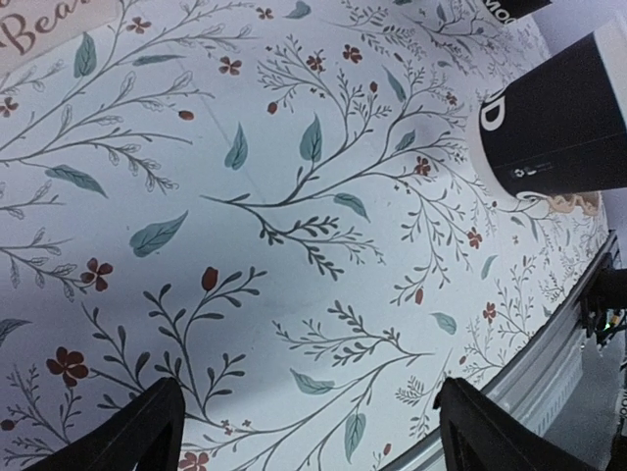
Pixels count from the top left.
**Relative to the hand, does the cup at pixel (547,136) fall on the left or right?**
Hmm, right.

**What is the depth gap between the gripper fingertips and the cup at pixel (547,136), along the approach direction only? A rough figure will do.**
Approximately 6 cm.

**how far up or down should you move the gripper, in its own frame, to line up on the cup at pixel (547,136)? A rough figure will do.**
You'd move 7 cm up.

